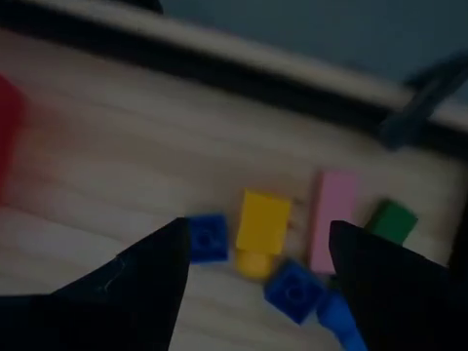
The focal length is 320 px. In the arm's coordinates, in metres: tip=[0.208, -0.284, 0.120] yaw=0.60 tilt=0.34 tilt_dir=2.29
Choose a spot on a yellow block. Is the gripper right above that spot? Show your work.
Yellow block: pixel (266, 209)
Spot straight below the gripper: (256, 202)
Error right in the image ~ 0.008 m
Error up in the image ~ -0.004 m
Image right, in the arm's axes = (cos(yaw), sin(yaw)) = (cos(0.60), sin(0.60)) = (0.825, 0.565)
Image up, in the arm's axes = (-sin(yaw), cos(yaw)) = (-0.565, 0.825)
Move = error right * image right + error up * image up = 0.008 * (0.825, 0.565) + (-0.004) * (-0.565, 0.825) = (0.009, 0.001) m
New position = tip + move = (0.208, -0.284) + (0.009, 0.001) = (0.217, -0.283) m
Length of the move = sqrt(0.009**2 + 0.001**2) = 0.009 m
Lined up (within 0.02 m)? 0.009 < 0.02, so yes
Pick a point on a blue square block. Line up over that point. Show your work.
Blue square block: pixel (294, 291)
Spot straight below the gripper: (256, 202)
Error right in the image ~ 0.029 m
Error up in the image ~ -0.064 m
Image right, in the arm's axes = (cos(yaw), sin(yaw)) = (cos(0.60), sin(0.60)) = (0.825, 0.565)
Image up, in the arm's axes = (-sin(yaw), cos(yaw)) = (-0.565, 0.825)
Move = error right * image right + error up * image up = 0.029 * (0.825, 0.565) + (-0.064) * (-0.565, 0.825) = (0.060, -0.036) m
New position = tip + move = (0.208, -0.284) + (0.060, -0.036) = (0.268, -0.320) m
Length of the move = sqrt(0.060**2 + (-0.036)**2) = 0.070 m
Already lined up (within 0.02 m)? 0.070 >= 0.02, so no
